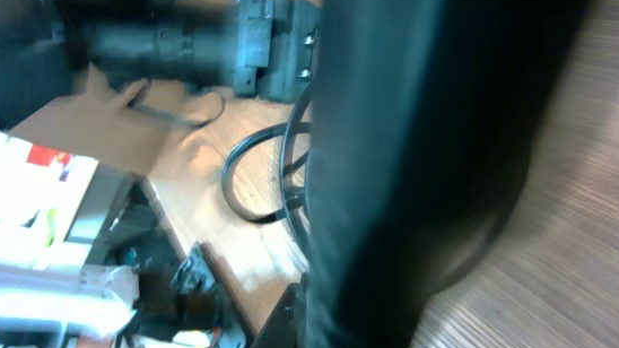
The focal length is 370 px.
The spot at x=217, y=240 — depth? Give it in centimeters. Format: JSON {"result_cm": 65.8}
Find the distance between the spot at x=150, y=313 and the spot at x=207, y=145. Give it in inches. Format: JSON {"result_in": 15.5}
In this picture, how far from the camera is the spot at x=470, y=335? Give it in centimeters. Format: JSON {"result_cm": 32.3}
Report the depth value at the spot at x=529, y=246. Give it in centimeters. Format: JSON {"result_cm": 30.6}
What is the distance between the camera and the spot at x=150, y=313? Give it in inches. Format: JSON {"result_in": 18.4}
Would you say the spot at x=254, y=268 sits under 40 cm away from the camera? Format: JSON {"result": false}
